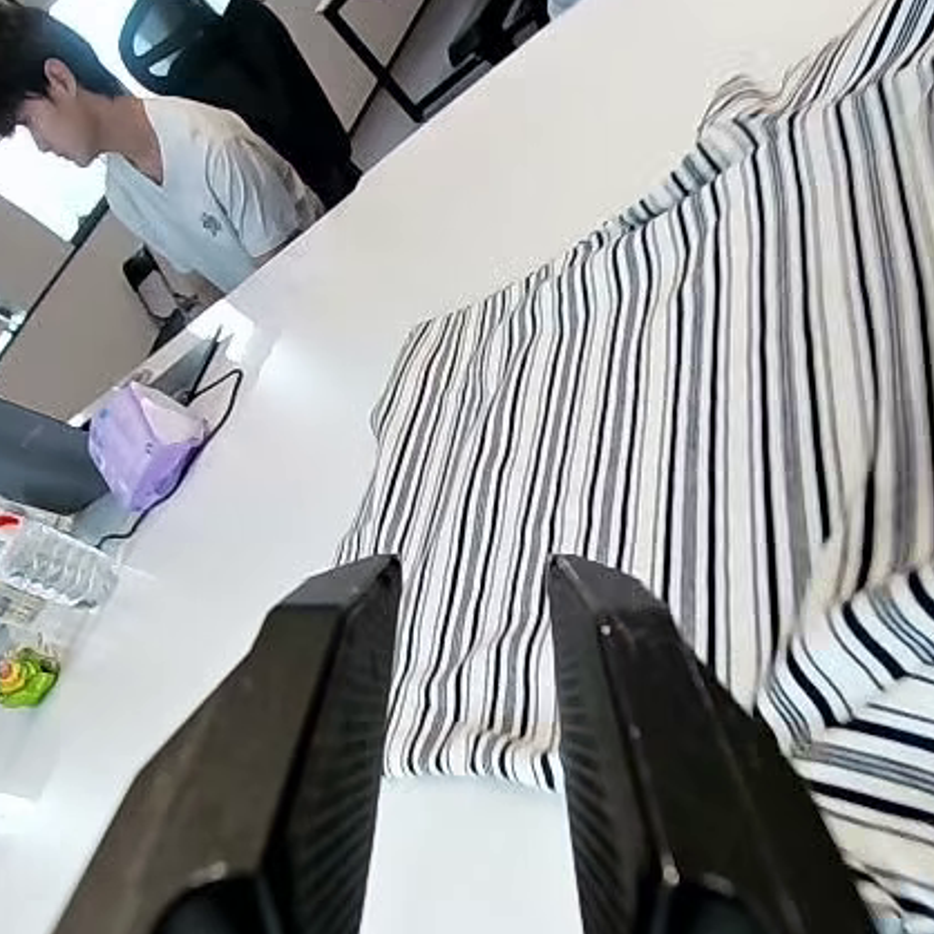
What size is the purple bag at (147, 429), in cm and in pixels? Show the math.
Physical size ≈ 11.8 cm
Endpoints: (111, 488), (168, 397)
Size in pixels = √((168 - 111)² + (488 - 397)²) = 107 px
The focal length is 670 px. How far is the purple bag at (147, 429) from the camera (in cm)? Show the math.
Depth = focal length · physical size / size in pixels = 670 · 11.8 / 107 = 73.9 cm
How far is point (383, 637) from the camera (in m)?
0.087
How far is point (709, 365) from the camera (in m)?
0.279
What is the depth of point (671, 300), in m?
0.315
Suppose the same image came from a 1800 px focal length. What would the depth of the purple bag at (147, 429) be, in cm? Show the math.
Depth = focal length · physical size / size in pixels = 1800 · 11.8 / 107 = 198.5 cm
